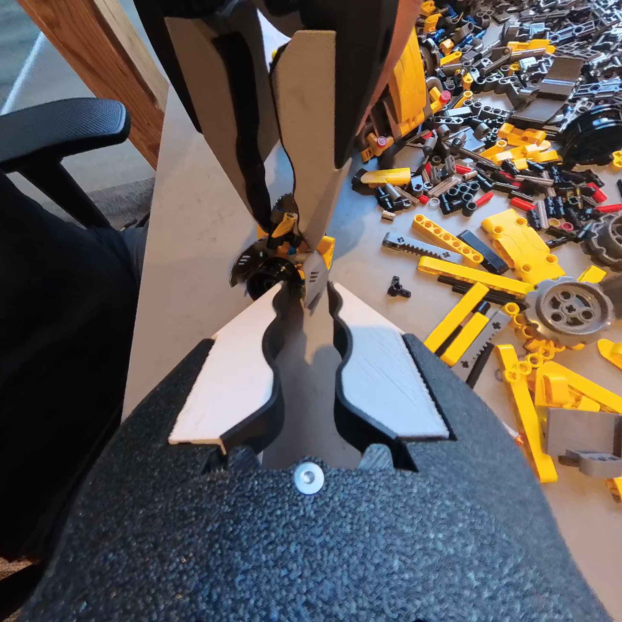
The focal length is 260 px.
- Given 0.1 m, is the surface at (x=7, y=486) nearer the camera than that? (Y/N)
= N
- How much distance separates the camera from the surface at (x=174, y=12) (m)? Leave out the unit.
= 0.094
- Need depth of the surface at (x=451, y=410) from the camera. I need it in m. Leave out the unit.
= 0.070
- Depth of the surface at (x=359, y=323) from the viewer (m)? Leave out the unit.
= 0.103
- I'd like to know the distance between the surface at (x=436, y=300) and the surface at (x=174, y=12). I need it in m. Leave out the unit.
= 0.188
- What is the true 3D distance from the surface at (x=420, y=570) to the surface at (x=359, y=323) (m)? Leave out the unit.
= 0.072
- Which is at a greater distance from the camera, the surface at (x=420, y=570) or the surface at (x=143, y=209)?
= surface at (x=143, y=209)
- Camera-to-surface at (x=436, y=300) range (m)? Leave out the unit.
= 0.178
